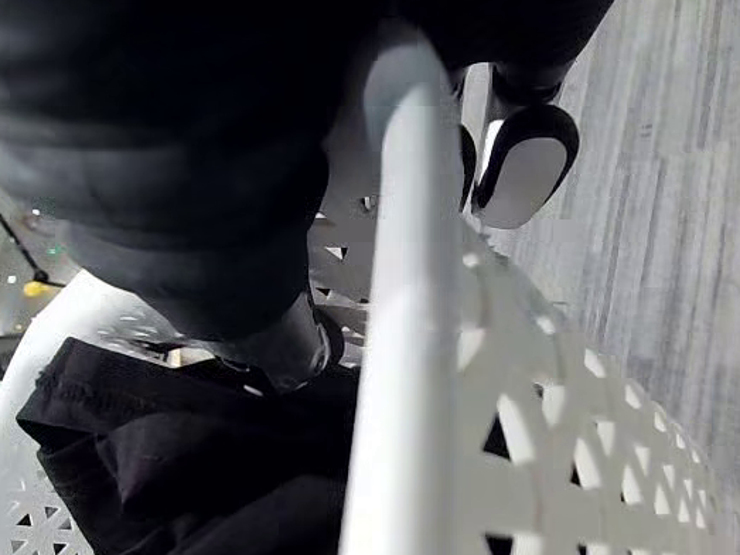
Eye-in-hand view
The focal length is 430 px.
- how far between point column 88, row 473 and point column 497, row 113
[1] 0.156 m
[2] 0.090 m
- 1
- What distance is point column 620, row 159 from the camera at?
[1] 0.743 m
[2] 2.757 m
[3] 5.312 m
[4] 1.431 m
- 1
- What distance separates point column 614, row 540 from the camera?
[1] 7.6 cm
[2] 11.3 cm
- 1
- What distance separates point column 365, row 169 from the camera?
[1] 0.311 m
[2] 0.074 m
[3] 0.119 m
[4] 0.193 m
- 2
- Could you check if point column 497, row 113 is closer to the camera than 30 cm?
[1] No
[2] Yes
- 2
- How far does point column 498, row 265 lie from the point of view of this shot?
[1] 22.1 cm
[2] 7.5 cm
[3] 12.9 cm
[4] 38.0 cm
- 2
